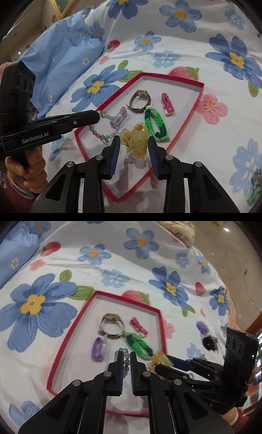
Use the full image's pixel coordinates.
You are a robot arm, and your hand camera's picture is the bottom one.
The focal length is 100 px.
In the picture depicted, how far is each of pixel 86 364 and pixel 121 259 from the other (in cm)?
44.3

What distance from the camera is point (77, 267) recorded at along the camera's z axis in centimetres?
30.7

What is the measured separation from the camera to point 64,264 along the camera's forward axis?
289 mm

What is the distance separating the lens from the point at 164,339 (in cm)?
23.8

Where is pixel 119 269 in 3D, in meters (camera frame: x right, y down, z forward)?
(-0.030, -0.252, 0.380)

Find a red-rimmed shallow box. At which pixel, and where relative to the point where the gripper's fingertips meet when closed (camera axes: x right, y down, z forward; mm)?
(161, 326), offset (99, -43, 141)

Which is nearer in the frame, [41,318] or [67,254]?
[41,318]

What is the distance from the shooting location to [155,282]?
0.450 metres

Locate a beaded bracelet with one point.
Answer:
[126,362]

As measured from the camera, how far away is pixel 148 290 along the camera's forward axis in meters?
0.383

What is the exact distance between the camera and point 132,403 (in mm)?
151

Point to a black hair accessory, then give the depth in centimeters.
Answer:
(209, 343), 34.5 centimeters

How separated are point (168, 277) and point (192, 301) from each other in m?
0.226

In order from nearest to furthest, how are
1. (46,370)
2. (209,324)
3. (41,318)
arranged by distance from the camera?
(46,370), (41,318), (209,324)

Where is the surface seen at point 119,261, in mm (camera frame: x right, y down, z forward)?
(-29, -301, 384)

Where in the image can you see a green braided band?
[139,346]

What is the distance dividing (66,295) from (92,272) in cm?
15.4

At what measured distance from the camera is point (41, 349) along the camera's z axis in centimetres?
14.3

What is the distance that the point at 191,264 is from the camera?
0.440 meters

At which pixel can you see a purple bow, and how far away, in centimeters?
(98, 350), 19.3 centimeters

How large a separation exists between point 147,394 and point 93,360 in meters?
0.142

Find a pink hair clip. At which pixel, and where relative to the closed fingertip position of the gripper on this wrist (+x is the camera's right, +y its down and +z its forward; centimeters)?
(138,326), offset (3.2, -4.2, 13.2)

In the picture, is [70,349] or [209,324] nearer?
[70,349]
